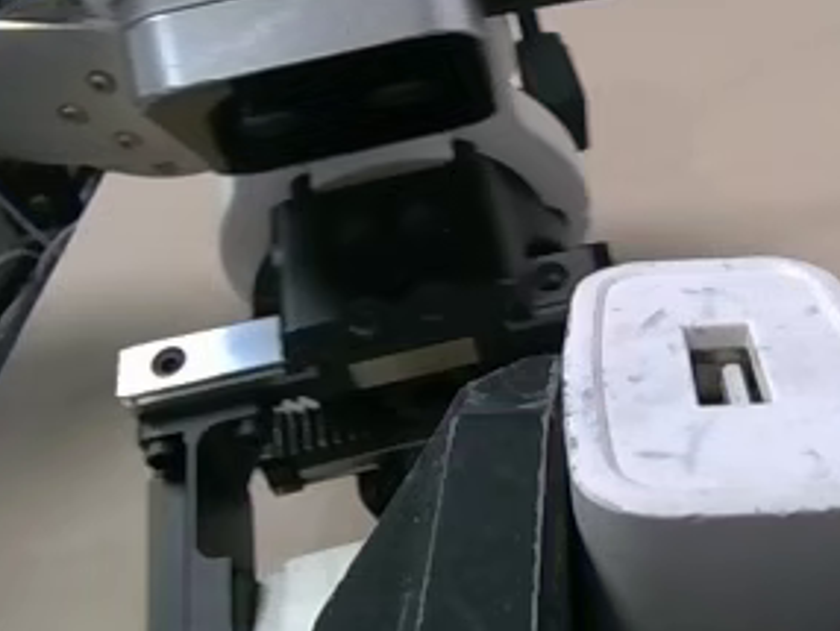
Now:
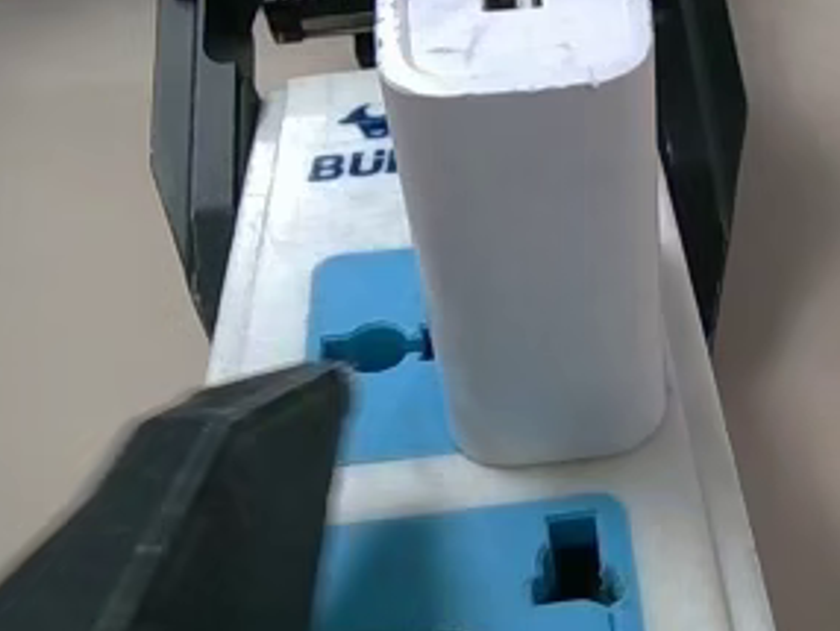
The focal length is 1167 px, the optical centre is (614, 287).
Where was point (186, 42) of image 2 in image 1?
[178, 534]
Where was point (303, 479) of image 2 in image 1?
on the gripper
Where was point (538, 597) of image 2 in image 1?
out of view
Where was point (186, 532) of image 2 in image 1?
on the gripper
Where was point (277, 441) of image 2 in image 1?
on the gripper
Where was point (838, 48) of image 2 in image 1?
out of view
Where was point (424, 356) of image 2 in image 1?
out of view
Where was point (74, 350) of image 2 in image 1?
out of view
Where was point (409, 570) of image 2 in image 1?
out of view
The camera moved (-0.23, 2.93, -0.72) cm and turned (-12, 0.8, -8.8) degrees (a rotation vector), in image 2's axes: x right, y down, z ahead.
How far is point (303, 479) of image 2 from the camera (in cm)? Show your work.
In image 1: it moves with the camera, so can't triangulate
Estimated depth ≈ 9.3 cm
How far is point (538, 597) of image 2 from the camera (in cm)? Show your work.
In image 1: out of view, so can't triangulate
Estimated depth ≈ 10.7 cm
